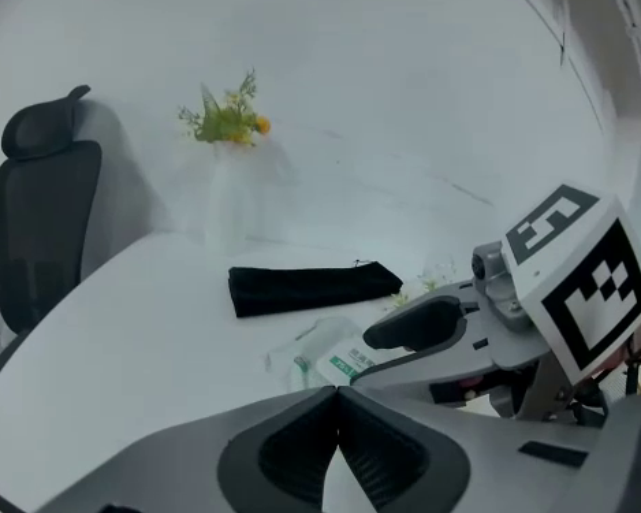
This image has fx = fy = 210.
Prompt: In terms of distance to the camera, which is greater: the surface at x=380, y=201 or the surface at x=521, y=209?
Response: The farther one is the surface at x=521, y=209.

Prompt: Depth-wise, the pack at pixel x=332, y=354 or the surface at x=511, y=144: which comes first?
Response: Pretty sure it's the pack at pixel x=332, y=354.

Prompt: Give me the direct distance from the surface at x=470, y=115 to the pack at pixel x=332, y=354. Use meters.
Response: Close to 0.810m.

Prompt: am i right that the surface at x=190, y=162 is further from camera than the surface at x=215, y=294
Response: yes

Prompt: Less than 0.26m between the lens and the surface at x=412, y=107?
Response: no

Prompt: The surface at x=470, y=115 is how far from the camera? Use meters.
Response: Roughly 0.518m from the viewpoint.

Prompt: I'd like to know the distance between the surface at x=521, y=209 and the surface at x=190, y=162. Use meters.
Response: Just about 1.271m.

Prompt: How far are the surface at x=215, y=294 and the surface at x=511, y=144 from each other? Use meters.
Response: 1.070m

